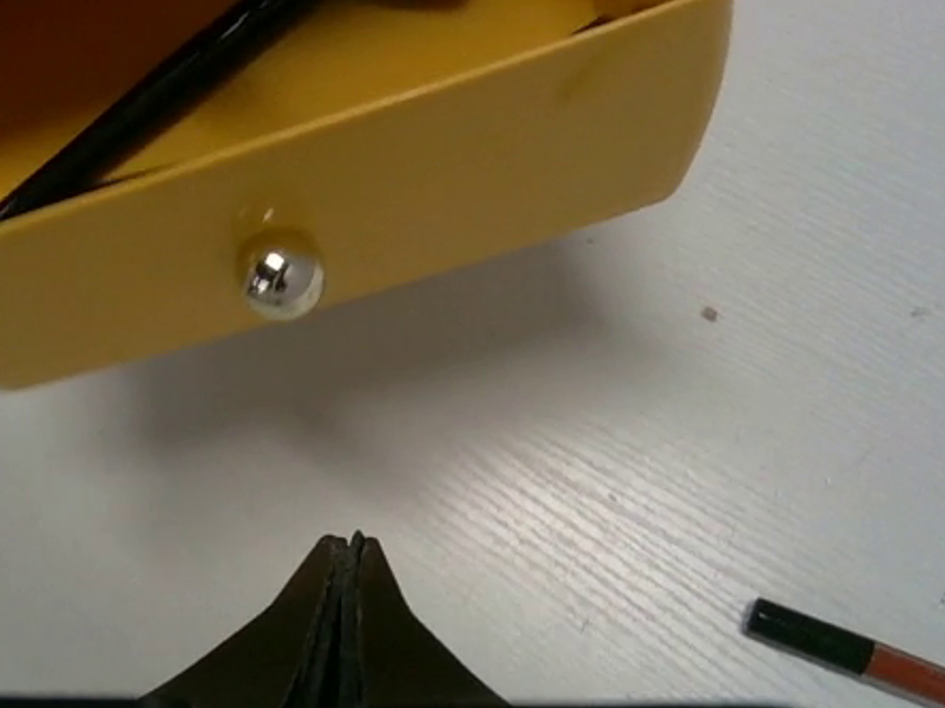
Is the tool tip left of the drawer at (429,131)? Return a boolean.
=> True
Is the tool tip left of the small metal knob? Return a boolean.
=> False
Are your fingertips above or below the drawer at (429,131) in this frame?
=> Below
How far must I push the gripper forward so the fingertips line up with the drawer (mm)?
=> 91 millimeters
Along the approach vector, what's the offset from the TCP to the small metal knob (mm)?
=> 84 millimeters
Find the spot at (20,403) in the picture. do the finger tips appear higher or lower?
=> Lower
